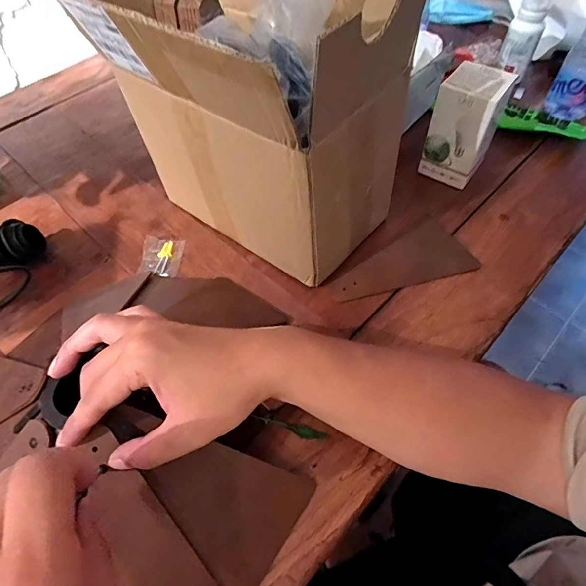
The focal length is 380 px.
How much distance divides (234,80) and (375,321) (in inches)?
10.40

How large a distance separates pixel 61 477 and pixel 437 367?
25.5 centimetres

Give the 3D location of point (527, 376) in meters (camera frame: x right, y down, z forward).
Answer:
(0.694, 0.249, 1.108)

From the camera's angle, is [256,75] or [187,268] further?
[187,268]

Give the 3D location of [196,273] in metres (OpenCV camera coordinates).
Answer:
(-0.115, -0.022, 0.458)

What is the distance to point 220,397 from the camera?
0.801 ft

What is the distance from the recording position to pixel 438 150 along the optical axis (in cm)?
49.7

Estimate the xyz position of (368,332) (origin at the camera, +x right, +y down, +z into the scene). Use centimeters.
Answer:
(8.0, 4.3, 40.2)

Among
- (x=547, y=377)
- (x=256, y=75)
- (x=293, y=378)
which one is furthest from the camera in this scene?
(x=547, y=377)

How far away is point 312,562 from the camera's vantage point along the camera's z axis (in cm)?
28.9

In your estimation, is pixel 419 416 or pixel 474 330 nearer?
pixel 419 416

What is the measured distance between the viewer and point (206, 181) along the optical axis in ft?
1.352

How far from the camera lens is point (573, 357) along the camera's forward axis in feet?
3.608

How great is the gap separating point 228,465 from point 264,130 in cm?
25.7

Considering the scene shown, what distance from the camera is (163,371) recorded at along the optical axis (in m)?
0.235

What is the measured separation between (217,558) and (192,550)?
20 mm

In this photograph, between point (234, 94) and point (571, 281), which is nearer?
point (234, 94)

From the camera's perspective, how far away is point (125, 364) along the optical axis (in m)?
0.233

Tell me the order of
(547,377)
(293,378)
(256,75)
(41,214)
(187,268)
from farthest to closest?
(547,377), (41,214), (187,268), (293,378), (256,75)

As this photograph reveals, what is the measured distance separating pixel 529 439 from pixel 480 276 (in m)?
0.196

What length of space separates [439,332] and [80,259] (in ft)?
1.428

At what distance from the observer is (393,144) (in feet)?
1.304

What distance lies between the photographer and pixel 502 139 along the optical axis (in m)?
0.549
